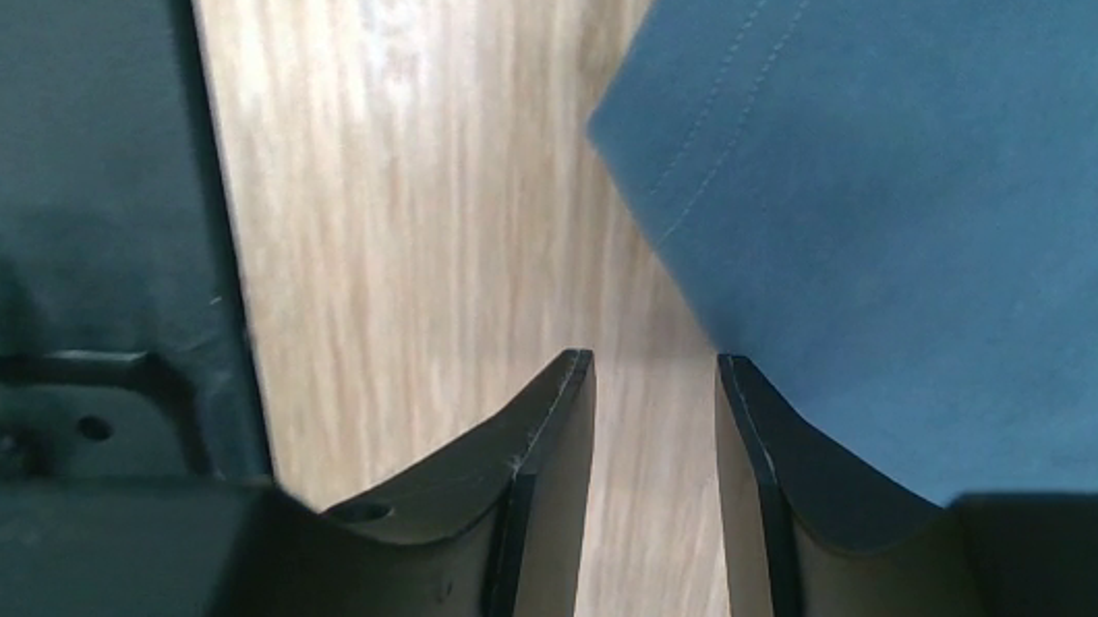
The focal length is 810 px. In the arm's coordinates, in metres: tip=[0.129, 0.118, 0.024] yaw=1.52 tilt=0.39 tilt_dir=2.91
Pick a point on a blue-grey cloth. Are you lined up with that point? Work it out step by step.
Blue-grey cloth: pixel (958, 125)
Spot straight below the gripper: (644, 325)
Gap right in the image ~ 0.056 m
Gap up in the image ~ 0.043 m
Image right, in the arm's axes = (cos(yaw), sin(yaw)) = (cos(1.52), sin(1.52)) = (0.051, 0.999)
Image up, in the arm's axes = (-sin(yaw), cos(yaw)) = (-0.999, 0.051)
Move = gap right * image right + gap up * image up = 0.056 * (0.051, 0.999) + 0.043 * (-0.999, 0.051) = (-0.040, 0.058) m
Target = tip + move = (0.129, 0.118) + (-0.040, 0.058) = (0.089, 0.176) m
Distance to move = sqrt((-0.040)**2 + 0.058**2) = 0.070 m
Lined up (within 0.02 m)? 0.070 >= 0.02, so no
